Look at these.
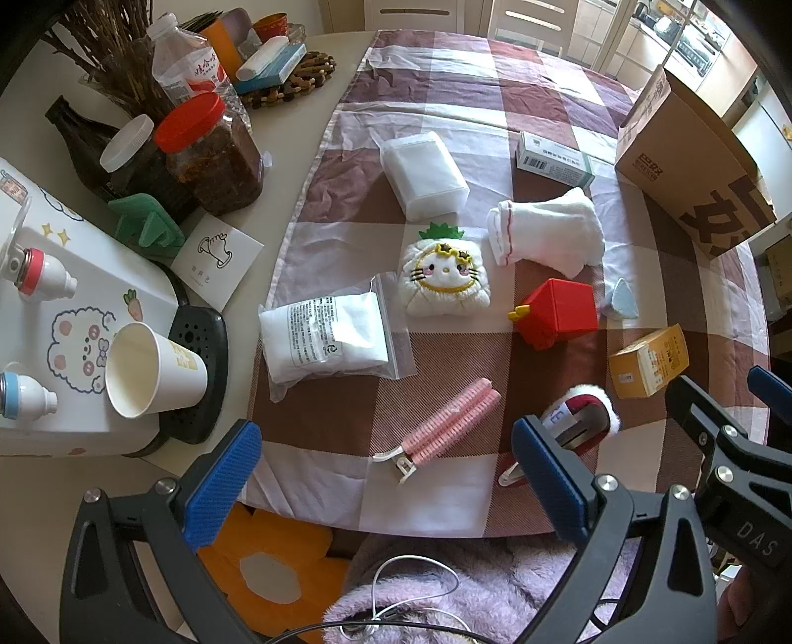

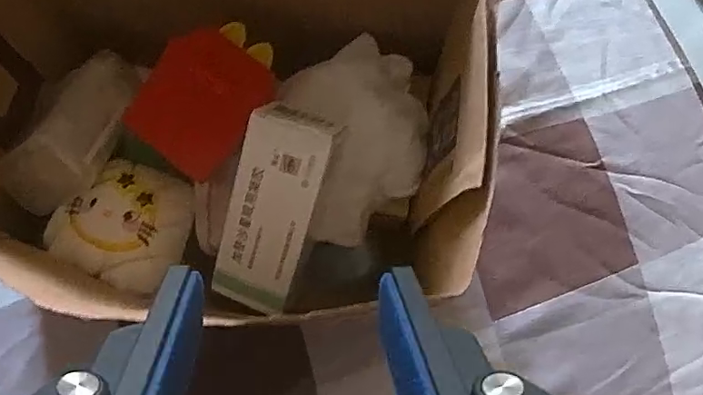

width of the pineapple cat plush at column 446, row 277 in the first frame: 67 millimetres
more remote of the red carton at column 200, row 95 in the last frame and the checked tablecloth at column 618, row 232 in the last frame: The checked tablecloth
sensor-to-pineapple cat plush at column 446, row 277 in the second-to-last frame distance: 226 millimetres
